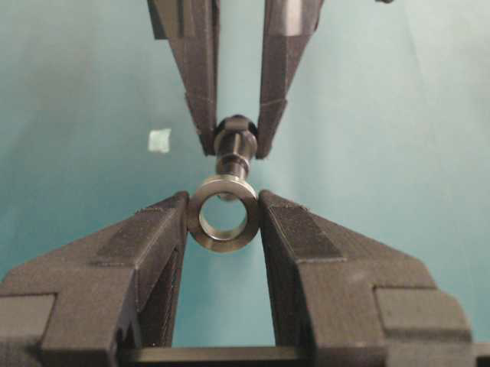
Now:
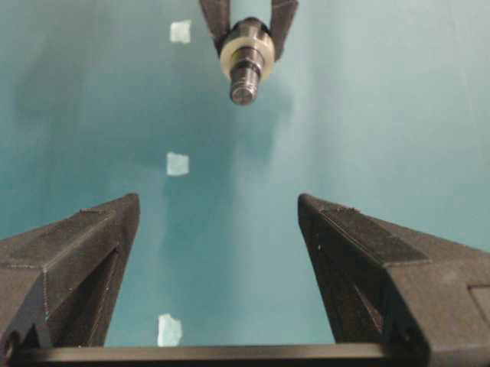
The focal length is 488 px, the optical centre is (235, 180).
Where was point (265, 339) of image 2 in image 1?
out of view
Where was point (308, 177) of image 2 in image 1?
hidden
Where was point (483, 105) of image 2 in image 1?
[469, 200]
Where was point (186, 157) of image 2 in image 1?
hidden
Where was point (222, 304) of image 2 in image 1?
out of view
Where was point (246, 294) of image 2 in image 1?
out of view
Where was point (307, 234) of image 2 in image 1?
on the gripper
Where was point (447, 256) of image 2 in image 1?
on the gripper
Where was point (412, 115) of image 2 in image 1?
[398, 209]
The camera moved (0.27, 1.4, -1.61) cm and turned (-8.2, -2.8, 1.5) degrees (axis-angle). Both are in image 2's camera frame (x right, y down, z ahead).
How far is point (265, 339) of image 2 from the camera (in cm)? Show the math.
Match in image 1: out of view, so can't triangulate
Depth by eye ≈ 26.0 cm
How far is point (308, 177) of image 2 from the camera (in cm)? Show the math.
Match in image 1: hidden, so can't triangulate
Depth by eye ≈ 29.5 cm
